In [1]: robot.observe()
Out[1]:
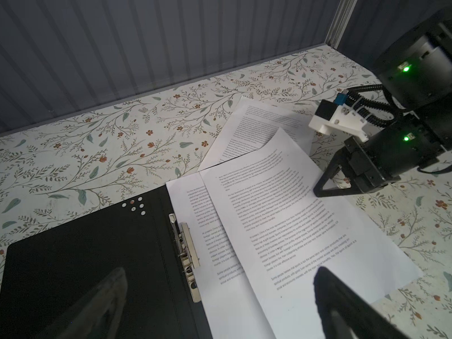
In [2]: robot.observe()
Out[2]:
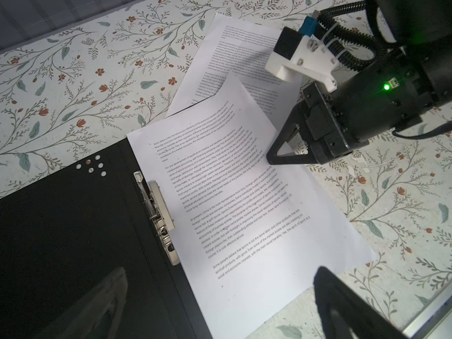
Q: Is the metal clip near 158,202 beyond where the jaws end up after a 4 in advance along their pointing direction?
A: Yep
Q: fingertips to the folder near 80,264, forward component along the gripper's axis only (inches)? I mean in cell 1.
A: About 6 in
